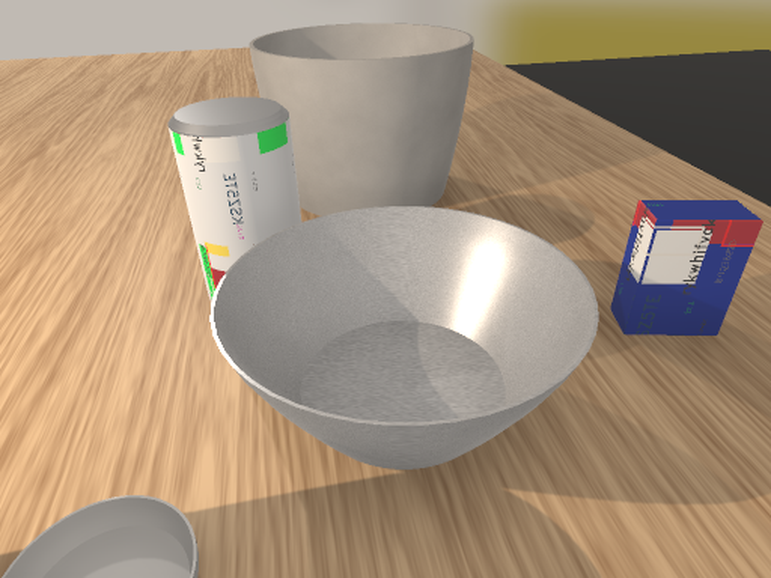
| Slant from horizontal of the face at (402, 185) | 79 degrees |
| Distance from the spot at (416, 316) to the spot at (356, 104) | 167 mm |
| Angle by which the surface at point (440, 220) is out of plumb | 20 degrees |
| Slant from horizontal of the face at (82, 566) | 0 degrees |
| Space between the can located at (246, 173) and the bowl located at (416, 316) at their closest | 19 mm |
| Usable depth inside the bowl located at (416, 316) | 60 mm |
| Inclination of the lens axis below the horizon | 33 degrees |
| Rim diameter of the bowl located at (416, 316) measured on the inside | 167 mm |
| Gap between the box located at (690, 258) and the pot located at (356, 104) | 173 mm |
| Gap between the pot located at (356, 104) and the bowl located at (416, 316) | 108 mm |
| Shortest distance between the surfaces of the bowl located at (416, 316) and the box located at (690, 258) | 56 mm |
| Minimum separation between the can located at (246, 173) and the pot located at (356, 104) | 69 mm |
